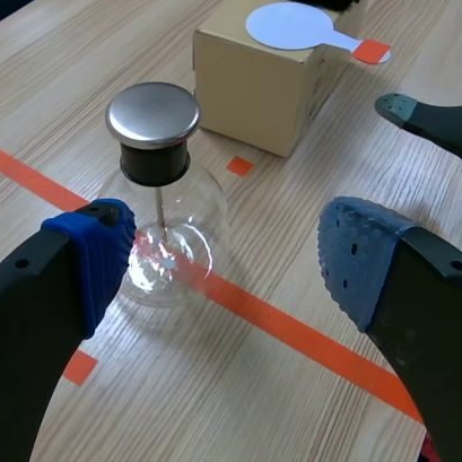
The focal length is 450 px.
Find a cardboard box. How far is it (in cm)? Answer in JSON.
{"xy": [259, 92], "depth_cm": 36.6}
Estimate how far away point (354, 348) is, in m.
0.30
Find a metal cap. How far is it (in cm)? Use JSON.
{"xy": [154, 114], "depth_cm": 22.9}
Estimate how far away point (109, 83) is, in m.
0.49
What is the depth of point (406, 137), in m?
0.42
